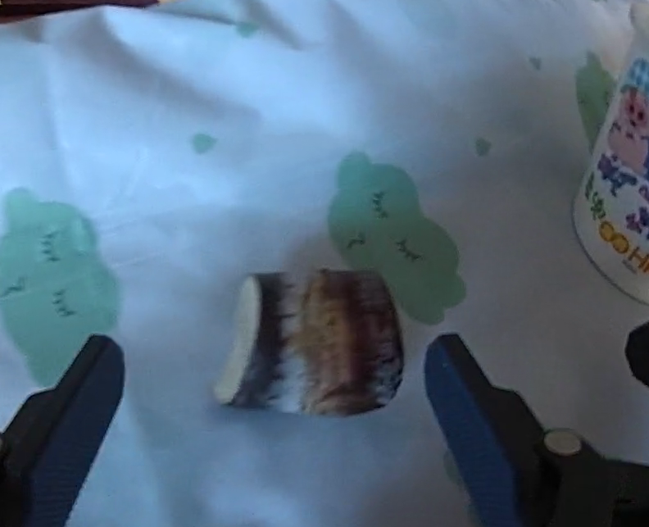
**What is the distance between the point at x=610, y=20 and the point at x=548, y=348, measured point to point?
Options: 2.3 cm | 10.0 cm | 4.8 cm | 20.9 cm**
20.9 cm

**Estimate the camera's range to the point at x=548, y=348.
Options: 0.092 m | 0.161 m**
0.161 m

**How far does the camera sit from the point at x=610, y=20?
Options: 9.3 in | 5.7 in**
9.3 in

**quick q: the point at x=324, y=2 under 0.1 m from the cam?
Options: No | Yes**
No

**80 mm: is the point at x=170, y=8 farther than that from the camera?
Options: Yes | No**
Yes

